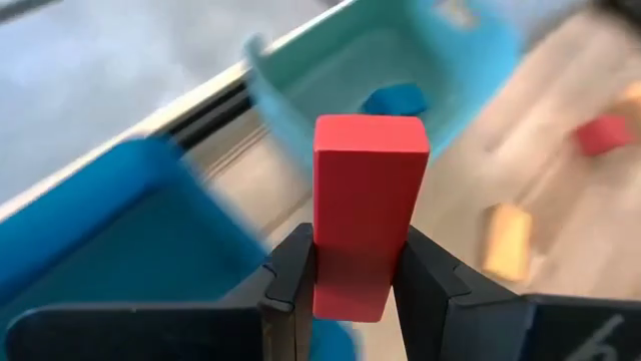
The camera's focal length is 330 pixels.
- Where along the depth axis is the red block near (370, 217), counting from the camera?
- ~8.1 cm
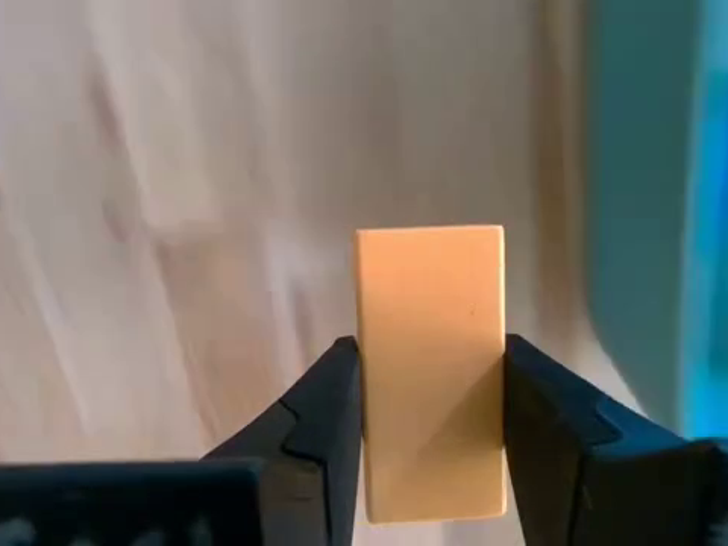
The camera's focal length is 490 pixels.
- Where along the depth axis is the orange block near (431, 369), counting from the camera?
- ~9.1 cm
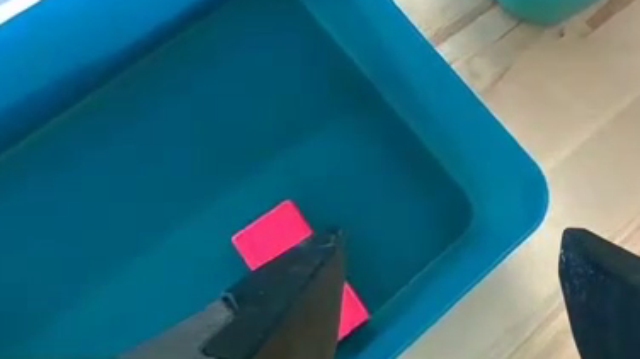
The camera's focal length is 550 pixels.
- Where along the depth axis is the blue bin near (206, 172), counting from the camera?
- ~27.4 cm
